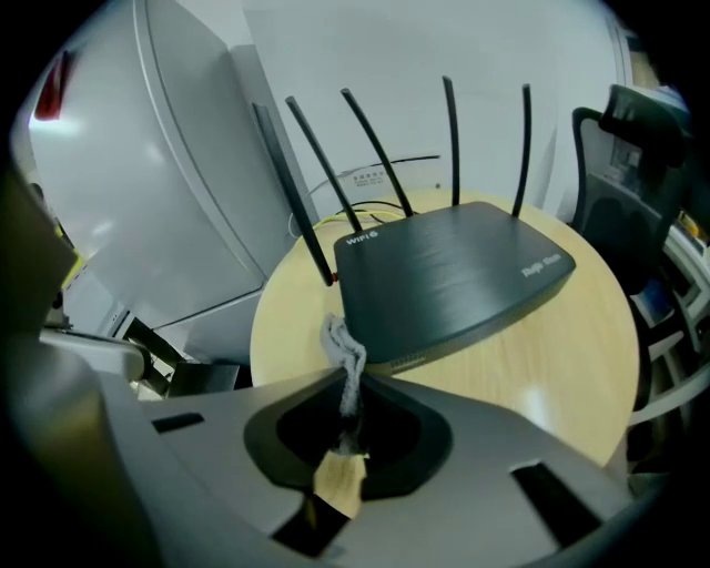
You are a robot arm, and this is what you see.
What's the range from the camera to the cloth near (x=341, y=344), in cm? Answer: Roughly 12.0 cm.
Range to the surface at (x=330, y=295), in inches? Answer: I'd say 8.4 in.
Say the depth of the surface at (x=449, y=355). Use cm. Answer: Depth: 12.6 cm.
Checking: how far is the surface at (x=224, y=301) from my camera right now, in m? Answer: 0.322 m, roughly.
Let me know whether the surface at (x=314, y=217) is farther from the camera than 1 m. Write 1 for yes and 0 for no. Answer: 0
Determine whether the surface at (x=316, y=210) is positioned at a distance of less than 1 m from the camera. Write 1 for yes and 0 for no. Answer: 1
